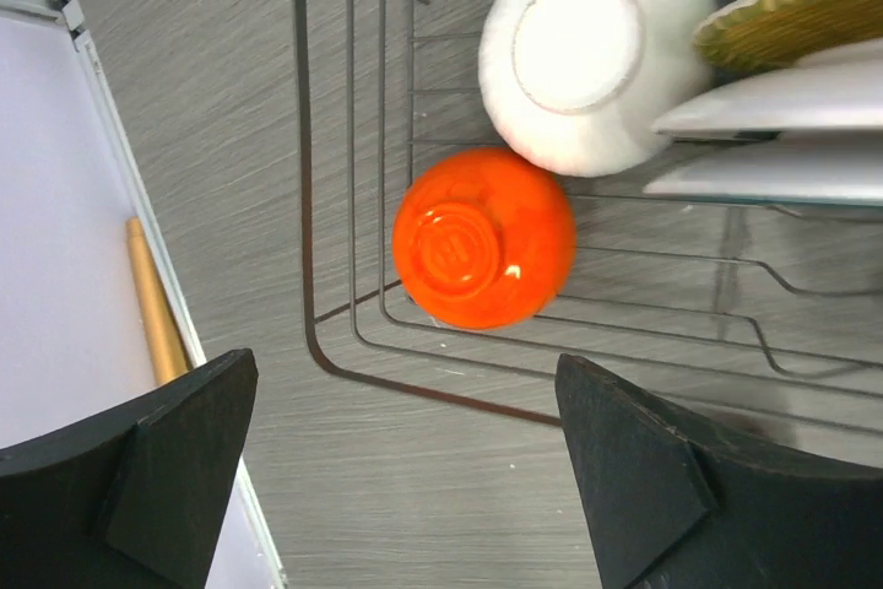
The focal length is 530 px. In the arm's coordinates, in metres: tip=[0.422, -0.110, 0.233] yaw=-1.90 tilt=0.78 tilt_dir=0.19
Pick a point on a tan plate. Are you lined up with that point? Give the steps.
Tan plate: pixel (758, 33)
Where the gripper would land if lowered straight down: (529, 276)
Error right in the image ≈ 0.086 m
Error up in the image ≈ 0.100 m
Image right, in the arm's axes = (cos(yaw), sin(yaw)) = (cos(-1.90), sin(-1.90)) = (-0.323, -0.946)
Image up, in the arm's axes = (-sin(yaw), cos(yaw)) = (0.946, -0.323)
Move = error right × image right + error up × image up = 0.086 × (-0.323, -0.946) + 0.100 × (0.946, -0.323) = (0.067, -0.114) m
Target = tip + move = (0.422, -0.110) + (0.067, -0.114) = (0.489, -0.224) m
Length of the move = √(0.067² + (-0.114)²) = 0.132 m
Lined up (within 0.02 m)? 0.132 ≥ 0.02, so no
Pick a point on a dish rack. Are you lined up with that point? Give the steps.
Dish rack: pixel (747, 306)
Where the gripper would land if lowered straight down: (529, 276)
Error right in the image ≈ 0.110 m
Error up in the image ≈ -0.019 m
Image right, in the arm's axes = (cos(yaw), sin(yaw)) = (cos(-1.90), sin(-1.90)) = (-0.323, -0.946)
Image up, in the arm's axes = (-sin(yaw), cos(yaw)) = (0.946, -0.323)
Move = error right × image right + error up × image up = 0.110 × (-0.323, -0.946) + (-0.019) × (0.946, -0.323) = (-0.054, -0.098) m
Target = tip + move = (0.422, -0.110) + (-0.054, -0.098) = (0.368, -0.208) m
Length of the move = √((-0.054)² + (-0.098)²) = 0.112 m
Lined up (within 0.02 m)? 0.112 ≥ 0.02, so no
